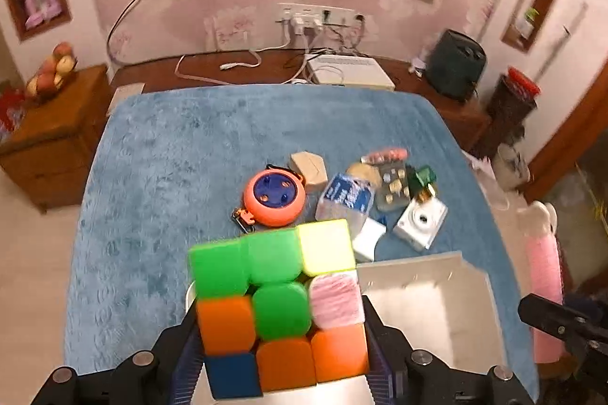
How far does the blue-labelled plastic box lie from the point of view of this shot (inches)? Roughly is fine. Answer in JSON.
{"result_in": 13}
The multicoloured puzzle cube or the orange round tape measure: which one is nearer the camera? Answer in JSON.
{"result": "multicoloured puzzle cube"}
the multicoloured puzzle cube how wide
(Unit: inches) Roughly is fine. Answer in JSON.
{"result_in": 2}
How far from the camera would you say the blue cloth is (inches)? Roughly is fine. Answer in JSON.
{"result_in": 16}
